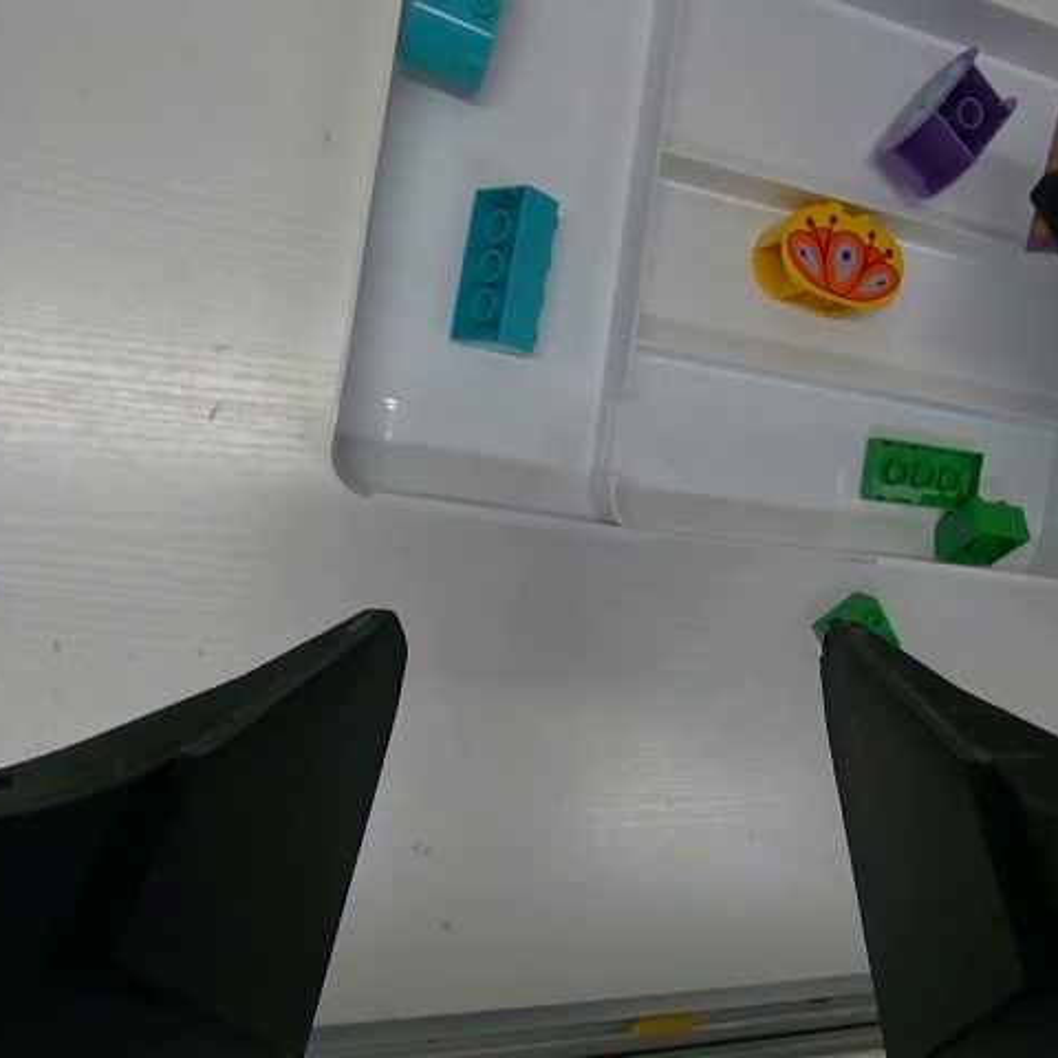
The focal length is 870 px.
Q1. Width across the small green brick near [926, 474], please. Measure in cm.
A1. 3.0 cm

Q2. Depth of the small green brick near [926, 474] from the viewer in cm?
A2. 44.3 cm

